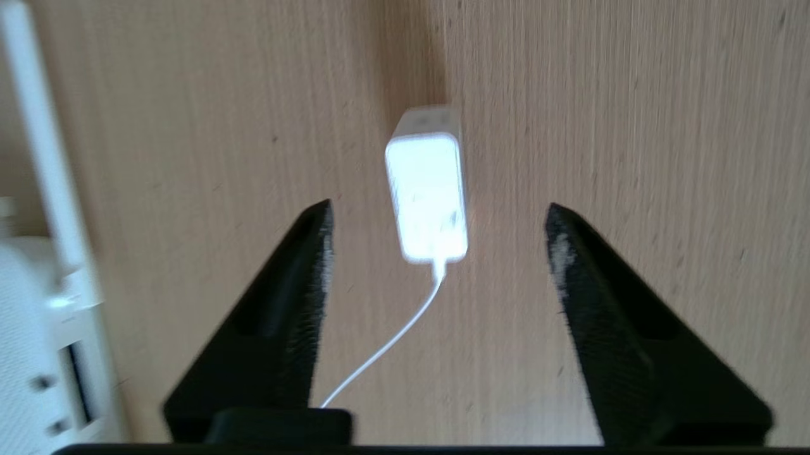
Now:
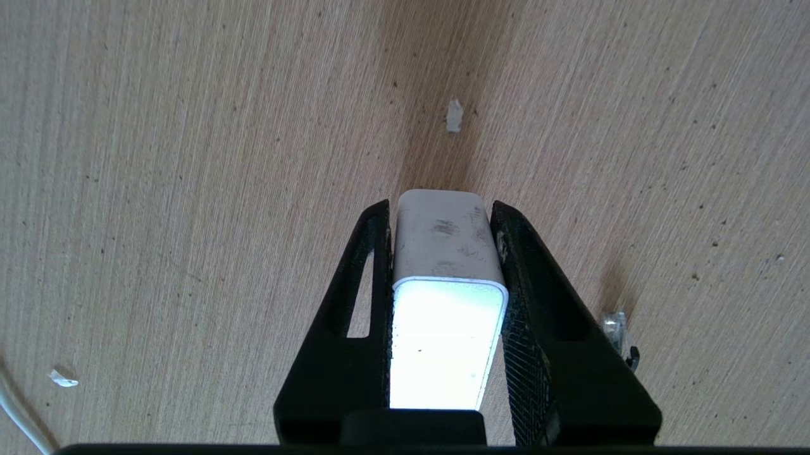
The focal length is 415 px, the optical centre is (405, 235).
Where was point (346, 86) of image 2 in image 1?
[379, 246]
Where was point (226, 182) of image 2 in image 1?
[332, 323]
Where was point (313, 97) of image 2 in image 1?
[363, 259]
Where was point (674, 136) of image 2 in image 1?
[609, 199]
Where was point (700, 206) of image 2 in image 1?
[655, 238]
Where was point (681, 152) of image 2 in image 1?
[621, 208]
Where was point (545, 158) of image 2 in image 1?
[522, 244]
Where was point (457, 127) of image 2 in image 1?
hidden
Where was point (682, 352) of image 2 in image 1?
hidden
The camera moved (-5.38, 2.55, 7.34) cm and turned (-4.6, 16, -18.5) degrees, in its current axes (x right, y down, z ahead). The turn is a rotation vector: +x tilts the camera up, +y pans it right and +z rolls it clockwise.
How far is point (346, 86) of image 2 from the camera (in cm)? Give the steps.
In image 1: (379, 246)
Lens distortion: small
Without the rotation = (379, 246) rotated by (4.6, -16, 18.5) degrees = (262, 184)
Shift in y = 184 − 86 = 98 px
Pixels from centre = 184 − 235 = -51 px
Depth = (focal length × move down − pixels from centre × move ahead) / shift = (415 × 2.55 − (-51) × 7.34) / 98 = (1058.25 − (-374.34)) / 98 = 1432.59 / 98 = 14.6 cm
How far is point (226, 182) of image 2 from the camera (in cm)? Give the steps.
In image 1: (332, 323)
Lens distortion: small
Without the rotation = (332, 323) rotated by (4.6, -16, 18.5) degrees = (184, 246)
Shift in y = 246 − 182 = 64 px
Pixels from centre = 246 − 235 = 11 px
Depth = (focal length × move down − pixels from centre × move ahead) / shift = (415 × 2.55 − 11 × 7.34) / 64 = (1058.25 − 80.74) / 64 = 977.51 / 64 = 15.3 cm
